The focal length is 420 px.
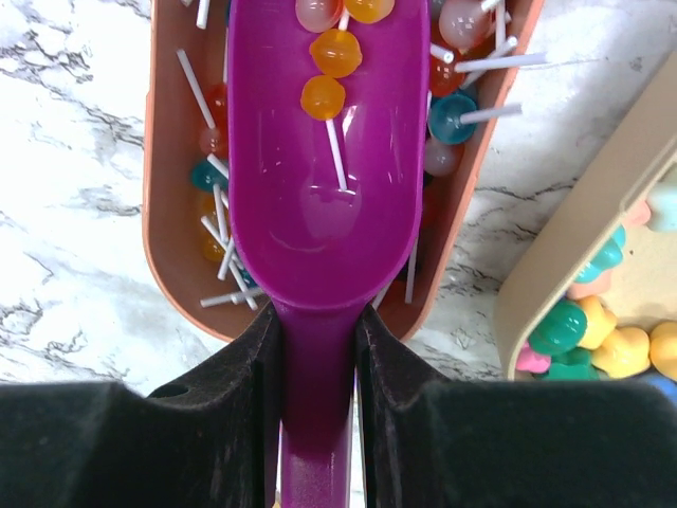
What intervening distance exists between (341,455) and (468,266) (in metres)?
0.092

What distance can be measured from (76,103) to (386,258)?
148 millimetres

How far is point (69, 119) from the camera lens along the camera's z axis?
0.176 meters

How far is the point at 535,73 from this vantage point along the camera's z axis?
144 mm

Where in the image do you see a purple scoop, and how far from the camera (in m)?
[318, 212], 0.142 m

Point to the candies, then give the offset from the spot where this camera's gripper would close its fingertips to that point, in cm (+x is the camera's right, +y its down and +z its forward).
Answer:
(336,51), offset (0.4, -8.3, -2.2)

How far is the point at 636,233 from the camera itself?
155 millimetres

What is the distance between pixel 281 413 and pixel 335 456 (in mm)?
22

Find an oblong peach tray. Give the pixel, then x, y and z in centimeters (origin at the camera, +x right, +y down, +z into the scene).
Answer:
[160, 212], at (-6.5, -1.6, 14.8)

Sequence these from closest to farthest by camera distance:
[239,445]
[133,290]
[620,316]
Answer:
1. [239,445]
2. [620,316]
3. [133,290]

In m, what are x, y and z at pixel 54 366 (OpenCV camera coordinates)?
(-0.166, 0.064, 0.237)

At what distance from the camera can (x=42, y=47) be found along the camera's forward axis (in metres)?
0.165

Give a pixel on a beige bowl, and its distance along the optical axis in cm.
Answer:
(550, 275), 13.6 cm

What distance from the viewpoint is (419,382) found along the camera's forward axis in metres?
0.080

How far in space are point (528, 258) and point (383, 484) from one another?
0.112m

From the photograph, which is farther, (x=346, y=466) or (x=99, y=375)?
(x=99, y=375)

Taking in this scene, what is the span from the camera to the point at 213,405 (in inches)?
2.43

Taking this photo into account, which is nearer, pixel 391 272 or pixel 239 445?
pixel 239 445

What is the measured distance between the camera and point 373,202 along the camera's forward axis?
0.452 ft

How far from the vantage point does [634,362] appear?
6.45 inches

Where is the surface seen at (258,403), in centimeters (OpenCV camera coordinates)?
(-1.8, 3.2, 9.0)
